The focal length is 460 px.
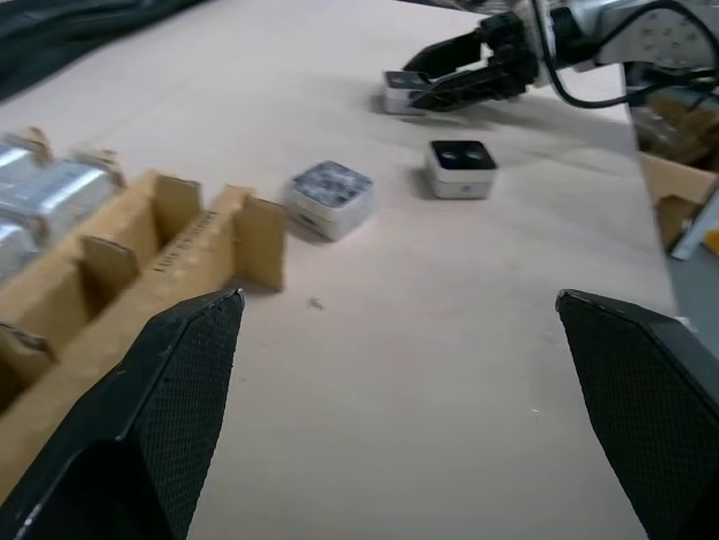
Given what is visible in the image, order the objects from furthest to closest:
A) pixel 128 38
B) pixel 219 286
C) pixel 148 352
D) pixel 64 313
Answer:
pixel 128 38, pixel 219 286, pixel 64 313, pixel 148 352

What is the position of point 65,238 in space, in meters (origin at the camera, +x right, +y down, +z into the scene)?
(-0.116, -0.012, 0.178)

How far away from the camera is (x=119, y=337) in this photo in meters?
0.162

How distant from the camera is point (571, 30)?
13.58 inches

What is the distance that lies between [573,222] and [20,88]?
428mm

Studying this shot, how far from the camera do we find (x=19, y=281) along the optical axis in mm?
161

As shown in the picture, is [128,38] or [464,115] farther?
[128,38]

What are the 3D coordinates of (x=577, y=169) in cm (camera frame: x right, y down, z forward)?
(16.0, -7.4, 33.4)

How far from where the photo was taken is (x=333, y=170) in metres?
0.266

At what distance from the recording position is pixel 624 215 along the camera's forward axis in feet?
0.969

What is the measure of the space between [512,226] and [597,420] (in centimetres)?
20.4

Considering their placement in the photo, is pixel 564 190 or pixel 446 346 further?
pixel 564 190

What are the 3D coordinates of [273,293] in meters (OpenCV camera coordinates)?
(-0.042, 0.011, 0.223)

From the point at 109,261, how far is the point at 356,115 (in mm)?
249

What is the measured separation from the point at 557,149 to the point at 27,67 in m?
0.430

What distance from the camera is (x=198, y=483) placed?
0.246 feet

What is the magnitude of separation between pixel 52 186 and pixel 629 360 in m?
0.221

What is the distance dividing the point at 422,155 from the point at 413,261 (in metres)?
0.116

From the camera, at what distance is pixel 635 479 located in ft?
0.241

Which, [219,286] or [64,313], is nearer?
[64,313]

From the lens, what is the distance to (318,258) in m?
0.243

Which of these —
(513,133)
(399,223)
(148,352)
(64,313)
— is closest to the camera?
(148,352)

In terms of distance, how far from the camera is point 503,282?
0.782 feet
